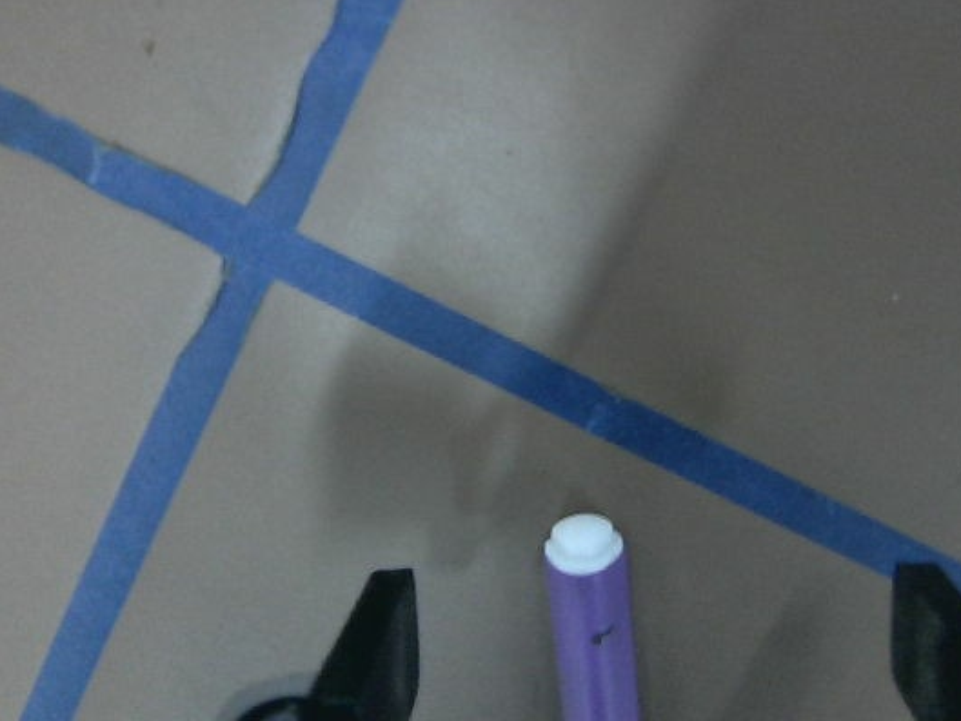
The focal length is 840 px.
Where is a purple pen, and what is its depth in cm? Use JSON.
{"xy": [585, 553], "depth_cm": 15.9}
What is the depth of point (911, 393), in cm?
16.3
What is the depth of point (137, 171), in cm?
15.1
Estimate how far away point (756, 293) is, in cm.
15.8
